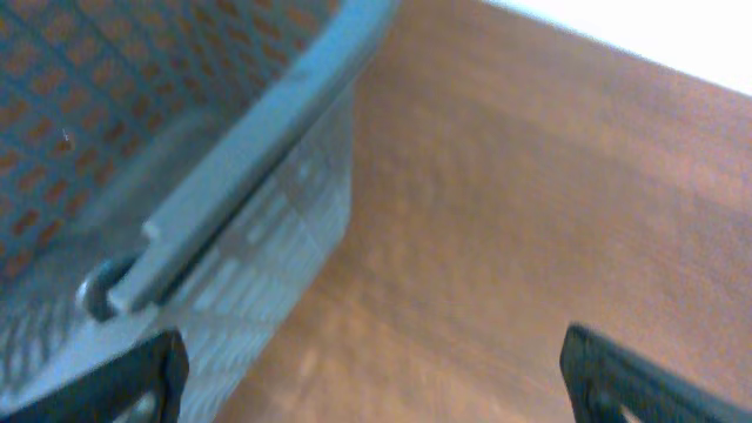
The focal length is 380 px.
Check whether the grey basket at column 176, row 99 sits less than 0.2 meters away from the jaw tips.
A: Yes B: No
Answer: B
